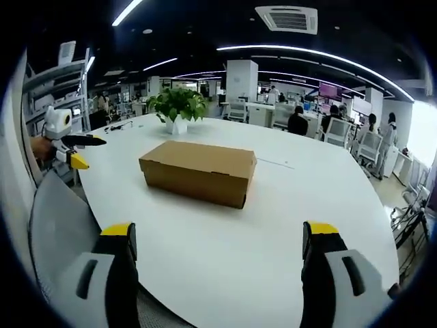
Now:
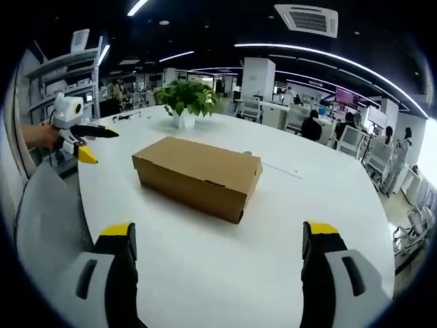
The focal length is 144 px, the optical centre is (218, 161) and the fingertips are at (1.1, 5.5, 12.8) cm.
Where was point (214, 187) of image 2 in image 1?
[219, 177]
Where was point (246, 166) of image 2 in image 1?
[243, 158]
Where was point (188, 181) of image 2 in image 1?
[194, 175]
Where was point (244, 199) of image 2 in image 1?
[246, 184]
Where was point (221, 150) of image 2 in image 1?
[219, 148]
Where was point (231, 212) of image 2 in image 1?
[235, 198]
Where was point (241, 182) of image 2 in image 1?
[241, 170]
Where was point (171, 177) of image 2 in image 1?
[178, 174]
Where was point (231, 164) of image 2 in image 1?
[230, 158]
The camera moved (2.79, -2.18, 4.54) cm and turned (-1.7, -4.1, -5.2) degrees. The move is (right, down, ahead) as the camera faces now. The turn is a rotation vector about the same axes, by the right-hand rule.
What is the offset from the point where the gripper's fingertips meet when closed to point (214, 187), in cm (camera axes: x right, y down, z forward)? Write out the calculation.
In image 1: (219, 177)
Lens distortion: small
Corrected for the turn = (219, 177) rotated by (1.7, 4.1, 5.2) degrees = (228, 173)
Disparity in x = 228 - 214 = 14 px
Pixels from centre = 228 - 218 = 10 px
Depth = (focal length * move right - pixels from centre * move ahead) / disparity = (144 * 2.79 - 10 * 4.54) / 14 = (401.76 - 45.4) / 14 = 356.36 / 14 = 25.5 cm
Right of the camera = (x - centre x) * depth / focal length = (214 - 218) * 25.5 / 144 = -0.7 cm
Down from the camera = (y - centre y) * depth / focal length = (187 - 161) * 25.5 / 144 = 4.6 cm
Offset = (right, down, depth) - fingertips = (-0.7, 4.6, 25.5) - (1.1, 5.5, 12.8) = (-1.8, -0.9, 12.7) cm
Would the fingertips close on that exact spot? no
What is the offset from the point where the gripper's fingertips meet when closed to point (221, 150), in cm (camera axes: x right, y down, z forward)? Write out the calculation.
In image 1: (219, 148)
Lens distortion: too large to triangulate
Depth: about 37.7 cm
Right of the camera = (x - centre x) * depth / focal length = (221 - 218) * 37.7 / 144 = 0.8 cm
Down from the camera = (y - centre y) * depth / focal length = (150 - 161) * 37.7 / 144 = -2.9 cm
Offset = (right, down, depth) - fingertips = (0.8, -2.9, 37.7) - (1.1, 5.5, 12.8) = (-0.3, -8.4, 24.9) cm
Would the fingertips close on that exact spot? no
